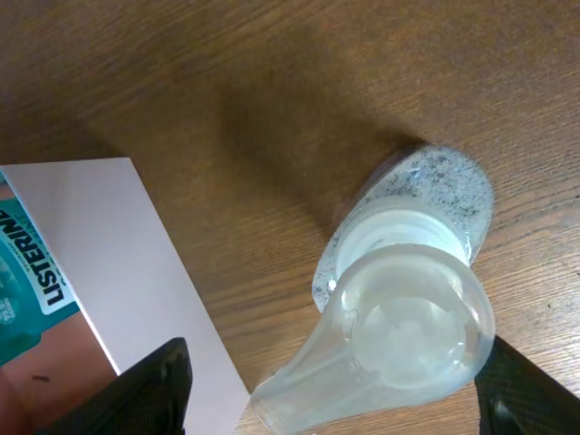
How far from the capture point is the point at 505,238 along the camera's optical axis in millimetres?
226

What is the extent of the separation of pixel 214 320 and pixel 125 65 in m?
0.18

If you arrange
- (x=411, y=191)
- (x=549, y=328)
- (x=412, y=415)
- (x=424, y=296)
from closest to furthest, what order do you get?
(x=424, y=296)
(x=411, y=191)
(x=549, y=328)
(x=412, y=415)

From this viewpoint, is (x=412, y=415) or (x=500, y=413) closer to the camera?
(x=500, y=413)

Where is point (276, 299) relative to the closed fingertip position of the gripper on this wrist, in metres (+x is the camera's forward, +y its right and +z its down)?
(0.173, -0.016, 0.021)

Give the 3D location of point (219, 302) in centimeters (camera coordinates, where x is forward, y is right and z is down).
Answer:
(27.7, -4.9, 5.9)

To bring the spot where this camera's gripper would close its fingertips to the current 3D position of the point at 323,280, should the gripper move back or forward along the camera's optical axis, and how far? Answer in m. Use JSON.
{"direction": "forward", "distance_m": 0.066}

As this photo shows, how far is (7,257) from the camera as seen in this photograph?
17.9 cm

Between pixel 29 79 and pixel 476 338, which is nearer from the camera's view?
pixel 476 338

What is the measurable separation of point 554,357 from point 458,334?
0.704 feet

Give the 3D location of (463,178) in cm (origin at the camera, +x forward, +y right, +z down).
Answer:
(13.2, 6.0, -1.4)

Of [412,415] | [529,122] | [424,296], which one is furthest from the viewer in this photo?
[412,415]

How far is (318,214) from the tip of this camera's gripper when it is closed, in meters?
0.16

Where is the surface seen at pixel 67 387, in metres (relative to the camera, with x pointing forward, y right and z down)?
(0.323, -0.176, 0.135)

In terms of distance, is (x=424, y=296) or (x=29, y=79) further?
(x=29, y=79)

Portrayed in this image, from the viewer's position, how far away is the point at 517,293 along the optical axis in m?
0.23

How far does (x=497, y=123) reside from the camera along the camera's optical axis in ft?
0.70

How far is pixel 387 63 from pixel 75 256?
0.637 ft

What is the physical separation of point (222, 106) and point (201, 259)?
0.337 ft

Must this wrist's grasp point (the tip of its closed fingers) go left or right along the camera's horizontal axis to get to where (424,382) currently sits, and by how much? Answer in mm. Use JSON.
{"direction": "right", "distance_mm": 22}

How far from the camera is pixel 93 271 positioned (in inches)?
8.01

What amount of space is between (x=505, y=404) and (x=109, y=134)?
0.888 ft

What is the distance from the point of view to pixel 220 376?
266 millimetres

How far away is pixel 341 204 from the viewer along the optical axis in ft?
0.80

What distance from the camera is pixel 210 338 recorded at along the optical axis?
27.3 cm

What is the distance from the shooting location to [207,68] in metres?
0.25

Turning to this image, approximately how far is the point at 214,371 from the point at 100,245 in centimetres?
11.0
